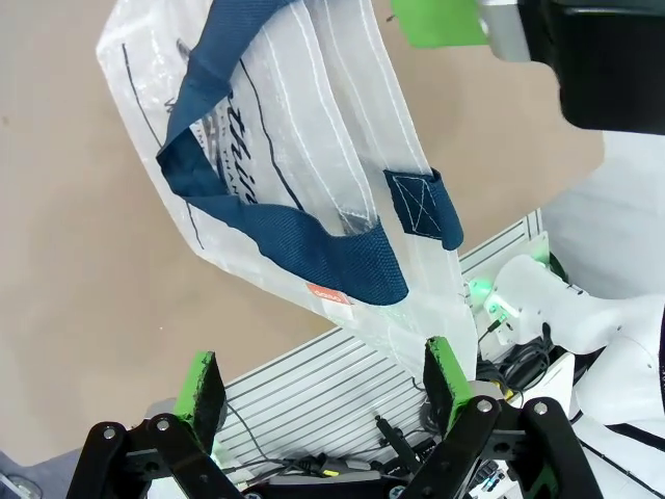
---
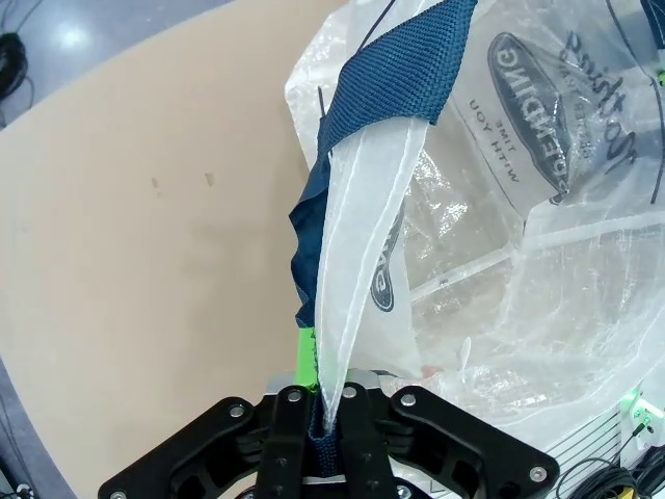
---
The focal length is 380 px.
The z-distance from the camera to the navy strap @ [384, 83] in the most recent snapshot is 10.2 cm.
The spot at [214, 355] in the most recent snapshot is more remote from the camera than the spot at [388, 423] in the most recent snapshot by 26.4 cm.
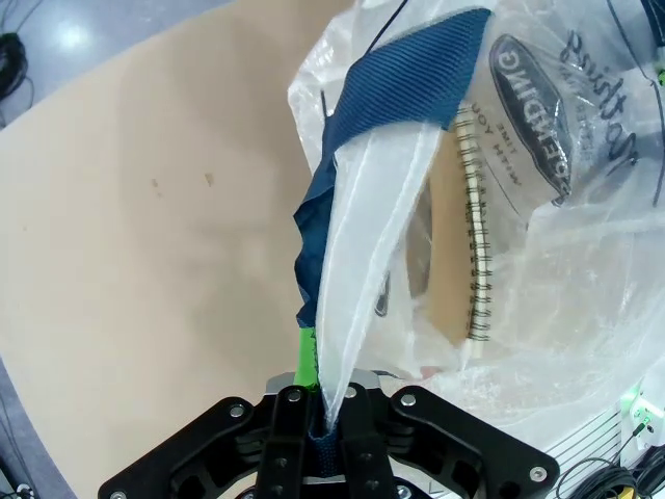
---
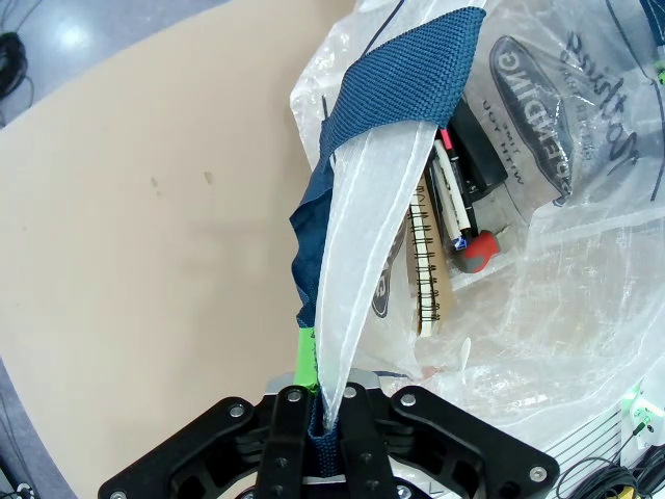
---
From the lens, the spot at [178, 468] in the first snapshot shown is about 7.4 cm away.
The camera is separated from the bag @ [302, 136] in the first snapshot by 13.8 cm.
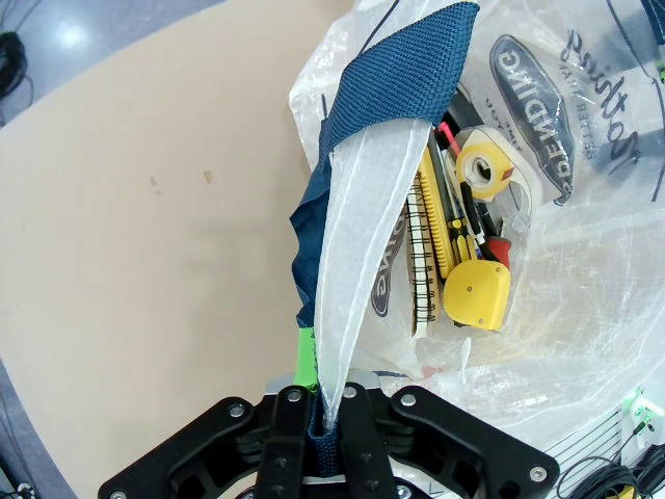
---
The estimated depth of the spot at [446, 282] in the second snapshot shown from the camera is 37.3 cm.
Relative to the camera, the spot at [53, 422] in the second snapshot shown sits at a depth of 35.1 cm.
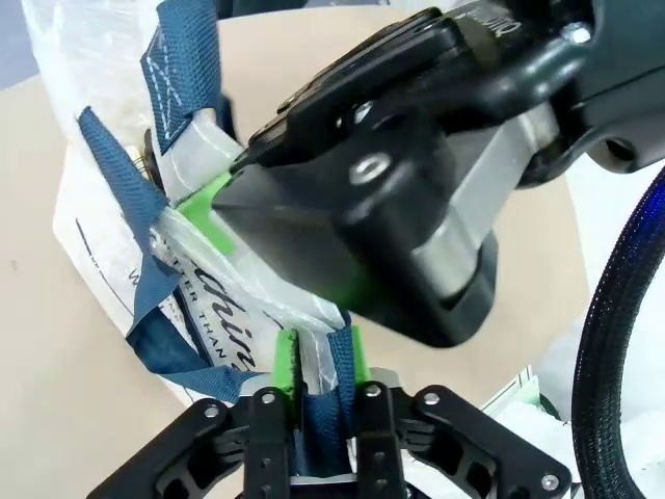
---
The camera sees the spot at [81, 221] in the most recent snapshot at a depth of 30.7 cm.
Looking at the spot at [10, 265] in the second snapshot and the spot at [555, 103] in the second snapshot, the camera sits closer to the spot at [555, 103] in the second snapshot.
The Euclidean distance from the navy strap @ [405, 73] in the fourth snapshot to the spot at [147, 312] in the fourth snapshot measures 35.2 cm.
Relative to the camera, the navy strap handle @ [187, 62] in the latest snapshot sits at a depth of 9.3 cm.
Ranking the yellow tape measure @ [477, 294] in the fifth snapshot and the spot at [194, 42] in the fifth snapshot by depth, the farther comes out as the spot at [194, 42] in the fifth snapshot.
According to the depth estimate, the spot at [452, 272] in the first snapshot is 16.8 cm from the camera.
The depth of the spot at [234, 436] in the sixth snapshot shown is 9.6 cm.
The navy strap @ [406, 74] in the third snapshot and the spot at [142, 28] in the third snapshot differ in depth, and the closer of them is the navy strap @ [406, 74] in the third snapshot.
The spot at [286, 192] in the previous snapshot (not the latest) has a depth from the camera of 35.8 cm.
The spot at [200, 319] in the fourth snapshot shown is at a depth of 36.0 cm.
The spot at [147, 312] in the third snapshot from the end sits 35.6 cm from the camera.
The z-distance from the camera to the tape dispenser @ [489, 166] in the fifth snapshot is 28.5 cm.
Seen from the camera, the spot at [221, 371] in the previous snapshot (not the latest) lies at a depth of 36.3 cm.
